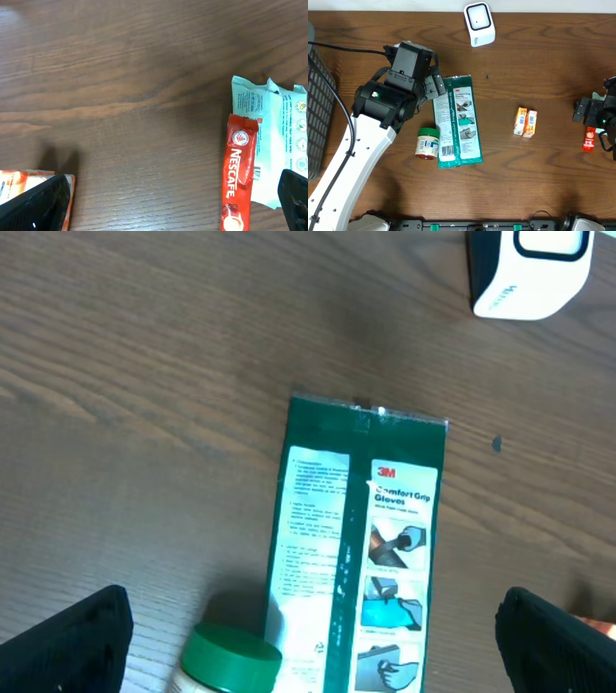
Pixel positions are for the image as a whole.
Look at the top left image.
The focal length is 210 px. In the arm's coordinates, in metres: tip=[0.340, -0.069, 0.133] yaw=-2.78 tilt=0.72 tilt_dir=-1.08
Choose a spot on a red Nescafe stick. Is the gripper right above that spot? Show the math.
Red Nescafe stick: at (239, 173)
Spot straight below the gripper: (184, 182)
Gap right in the picture ≈ 0.054 m
Gap up in the picture ≈ 0.009 m
Picture right, in the arm's axes = (cos(yaw), sin(yaw)) = (cos(-2.78), sin(-2.78)) = (-0.935, -0.354)
Picture up, in the arm's axes = (-sin(yaw), cos(yaw)) = (0.354, -0.935)
Move = gap right * picture right + gap up * picture up = 0.054 * (-0.935, -0.354) + 0.009 * (0.354, -0.935) = (-0.047, -0.028) m
Target = tip + move = (0.340, -0.069) + (-0.047, -0.028) = (0.293, -0.097) m
Distance to move = sqrt((-0.047)^2 + (-0.028)^2) = 0.055 m
Lined up (within 0.02 m)? 0.055 >= 0.02, so no
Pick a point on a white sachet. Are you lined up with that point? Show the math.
White sachet: at (281, 128)
Spot straight below the gripper: (184, 182)
Gap right in the picture ≈ 0.100 m
Gap up in the picture ≈ 0.052 m
Picture right, in the arm's axes = (cos(yaw), sin(yaw)) = (cos(-2.78), sin(-2.78)) = (-0.935, -0.354)
Picture up, in the arm's axes = (-sin(yaw), cos(yaw)) = (0.354, -0.935)
Move = gap right * picture right + gap up * picture up = 0.100 * (-0.935, -0.354) + 0.052 * (0.354, -0.935) = (-0.075, -0.084) m
Target = tip + move = (0.340, -0.069) + (-0.075, -0.084) = (0.265, -0.153) m
Distance to move = sqrt((-0.075)^2 + (-0.084)^2) = 0.113 m
Lined up (within 0.02 m)? 0.113 >= 0.02, so no
